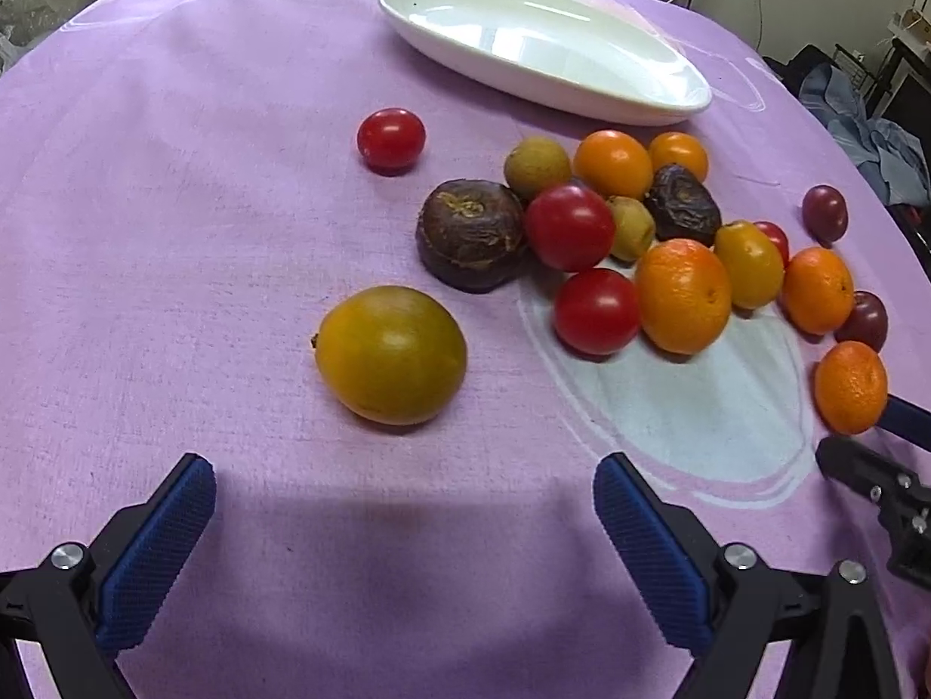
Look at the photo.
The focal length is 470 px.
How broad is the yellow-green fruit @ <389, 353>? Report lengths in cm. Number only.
4

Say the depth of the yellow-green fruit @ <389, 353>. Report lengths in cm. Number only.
11

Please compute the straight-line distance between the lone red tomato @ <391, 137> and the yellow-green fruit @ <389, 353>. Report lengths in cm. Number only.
11

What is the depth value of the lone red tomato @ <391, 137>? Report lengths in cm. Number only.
19

